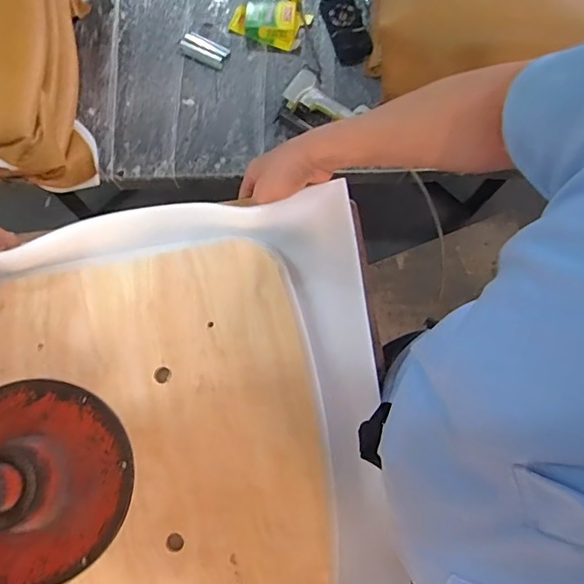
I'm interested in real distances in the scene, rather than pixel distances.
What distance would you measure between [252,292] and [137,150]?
2.079ft

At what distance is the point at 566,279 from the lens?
0.878ft

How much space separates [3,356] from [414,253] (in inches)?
46.36

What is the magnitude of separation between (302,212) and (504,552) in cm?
43.0

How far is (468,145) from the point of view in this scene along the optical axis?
1.603 feet

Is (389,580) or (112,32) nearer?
(389,580)

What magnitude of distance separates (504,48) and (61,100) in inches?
35.44

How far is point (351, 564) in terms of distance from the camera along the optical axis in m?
0.538

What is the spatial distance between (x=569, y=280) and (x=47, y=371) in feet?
1.656

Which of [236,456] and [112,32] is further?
[112,32]

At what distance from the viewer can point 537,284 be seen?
0.285 metres

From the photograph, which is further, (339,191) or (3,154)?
(3,154)

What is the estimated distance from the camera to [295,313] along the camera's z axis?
1.909 ft

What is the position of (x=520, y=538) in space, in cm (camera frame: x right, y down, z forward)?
(12.1, 13.1, 27.0)

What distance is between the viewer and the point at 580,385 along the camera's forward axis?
0.812 ft

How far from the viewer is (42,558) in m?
0.357

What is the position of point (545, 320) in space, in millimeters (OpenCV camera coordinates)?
(136, 15, 273)

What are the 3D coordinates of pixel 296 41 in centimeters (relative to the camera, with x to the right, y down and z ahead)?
(1.1, -55.9, 114.0)

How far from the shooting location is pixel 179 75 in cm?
111.3

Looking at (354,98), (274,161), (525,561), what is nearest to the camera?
(525,561)

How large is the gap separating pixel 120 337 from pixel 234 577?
0.278 meters

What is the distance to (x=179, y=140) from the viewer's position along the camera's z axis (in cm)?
108.0

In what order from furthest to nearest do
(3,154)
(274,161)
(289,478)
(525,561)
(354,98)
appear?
(354,98) → (3,154) → (274,161) → (289,478) → (525,561)
